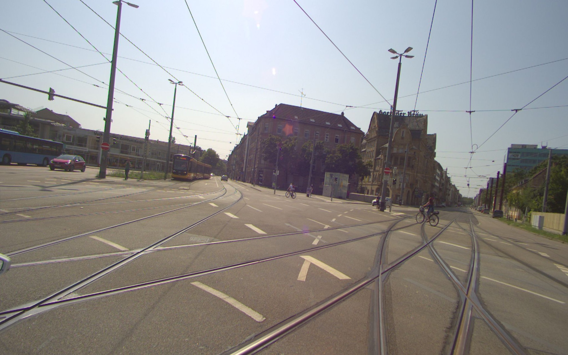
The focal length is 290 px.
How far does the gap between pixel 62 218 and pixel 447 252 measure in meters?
10.7

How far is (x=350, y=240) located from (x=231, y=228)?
371 cm

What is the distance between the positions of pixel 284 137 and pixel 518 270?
61.3 meters

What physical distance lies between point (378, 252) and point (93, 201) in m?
9.80

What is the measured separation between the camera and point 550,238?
2158 cm

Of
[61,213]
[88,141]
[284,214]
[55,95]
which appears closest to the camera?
[61,213]

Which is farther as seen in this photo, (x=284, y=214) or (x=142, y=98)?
(x=142, y=98)

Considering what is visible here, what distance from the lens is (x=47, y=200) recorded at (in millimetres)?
9314

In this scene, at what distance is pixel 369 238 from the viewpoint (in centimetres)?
1005

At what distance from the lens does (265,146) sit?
58.9m

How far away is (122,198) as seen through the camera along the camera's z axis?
12.6 meters

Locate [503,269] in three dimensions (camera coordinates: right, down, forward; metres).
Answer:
(5.58, 2.08, 7.48)

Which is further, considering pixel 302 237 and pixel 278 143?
pixel 278 143

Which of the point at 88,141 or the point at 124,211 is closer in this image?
the point at 124,211

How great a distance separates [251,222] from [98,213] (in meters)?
4.47

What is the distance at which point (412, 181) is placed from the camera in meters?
78.2

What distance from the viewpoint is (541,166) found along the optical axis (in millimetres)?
78392

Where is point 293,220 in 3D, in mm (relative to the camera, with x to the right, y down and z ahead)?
(348, 1387, 11851)

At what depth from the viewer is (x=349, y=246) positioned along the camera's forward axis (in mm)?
8003

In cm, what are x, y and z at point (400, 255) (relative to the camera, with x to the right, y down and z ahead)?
(304, 178, 770)

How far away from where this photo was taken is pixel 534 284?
640cm

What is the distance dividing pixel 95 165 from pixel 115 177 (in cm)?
4760

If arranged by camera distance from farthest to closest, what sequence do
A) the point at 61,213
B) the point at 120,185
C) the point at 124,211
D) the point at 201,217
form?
the point at 120,185, the point at 201,217, the point at 124,211, the point at 61,213
